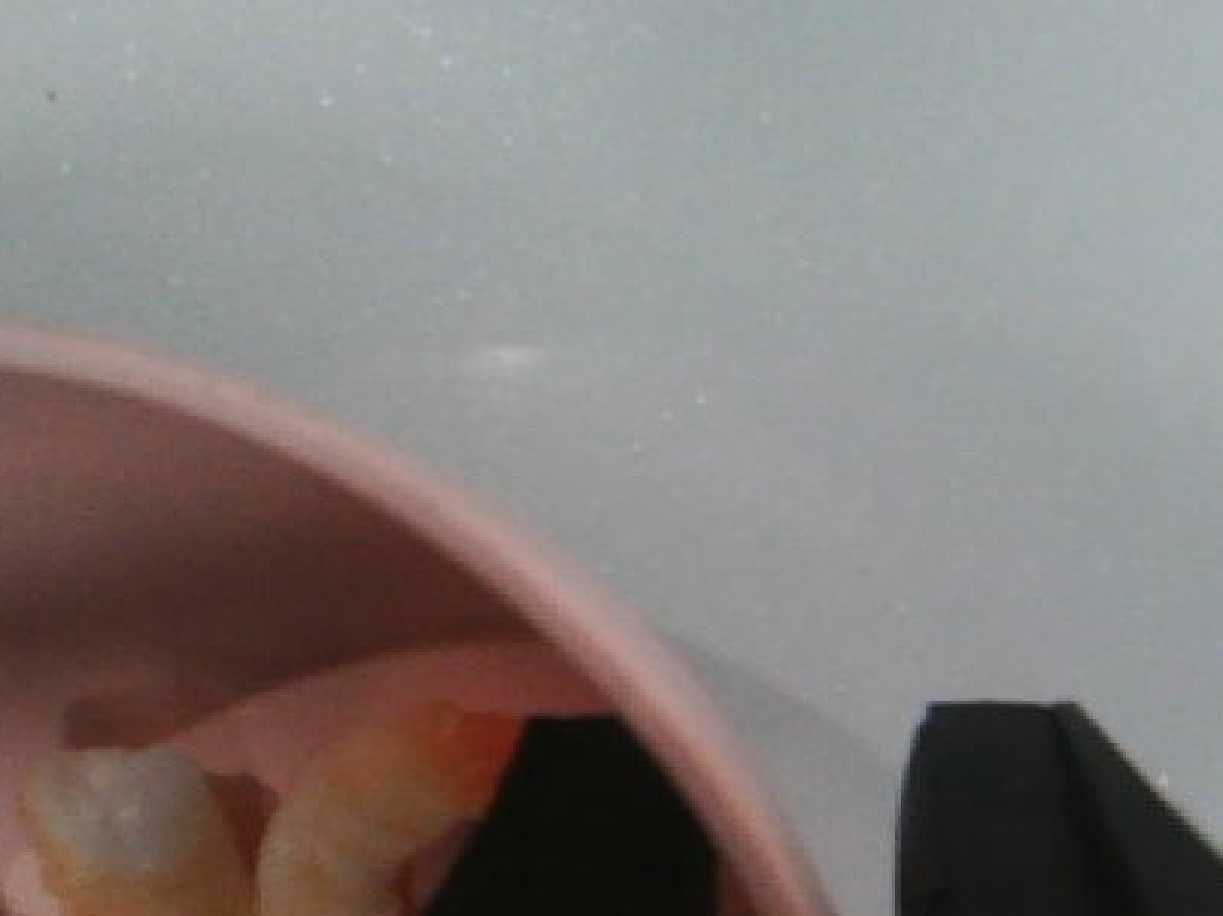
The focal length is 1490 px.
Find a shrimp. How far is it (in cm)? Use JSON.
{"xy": [420, 768], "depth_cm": 14.9}
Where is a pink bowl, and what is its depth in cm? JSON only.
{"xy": [68, 529], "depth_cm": 14.9}
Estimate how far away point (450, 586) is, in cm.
15.0
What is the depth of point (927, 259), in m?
0.146
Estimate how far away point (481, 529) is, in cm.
15.0
